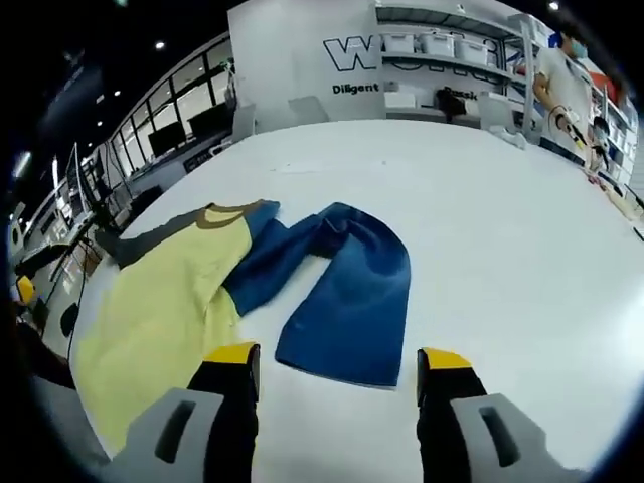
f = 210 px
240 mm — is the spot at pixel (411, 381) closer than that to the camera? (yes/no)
Yes.

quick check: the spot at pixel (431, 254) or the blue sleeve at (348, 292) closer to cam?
blue sleeve at (348, 292)

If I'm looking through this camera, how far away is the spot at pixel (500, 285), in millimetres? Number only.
151

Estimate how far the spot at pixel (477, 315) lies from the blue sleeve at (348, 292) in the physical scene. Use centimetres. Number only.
10.8

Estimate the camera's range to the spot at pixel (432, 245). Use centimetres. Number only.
20.1

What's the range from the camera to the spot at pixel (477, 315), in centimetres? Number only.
13.7

